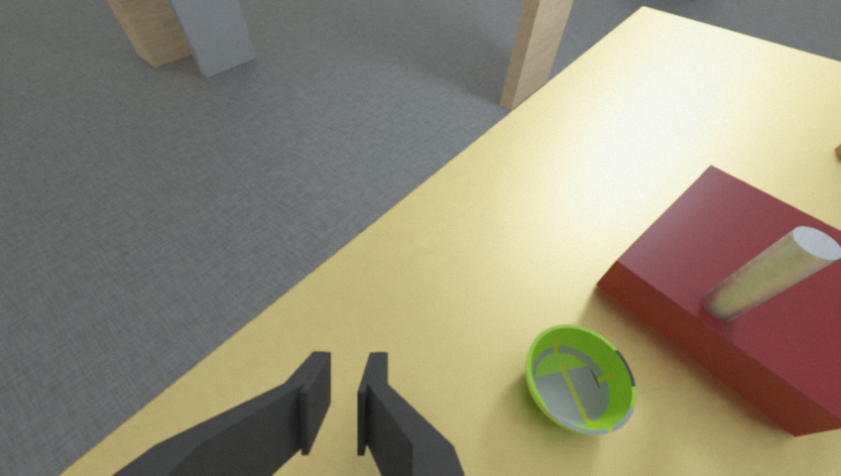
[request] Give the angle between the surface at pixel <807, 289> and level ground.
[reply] 0 degrees
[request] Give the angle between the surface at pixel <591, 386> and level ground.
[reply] 0 degrees
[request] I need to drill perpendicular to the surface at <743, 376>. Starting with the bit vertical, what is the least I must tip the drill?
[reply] 90 degrees
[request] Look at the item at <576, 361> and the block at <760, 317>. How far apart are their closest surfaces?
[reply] 4.2 centimeters
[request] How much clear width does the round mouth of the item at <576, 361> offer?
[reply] 4.7 centimeters
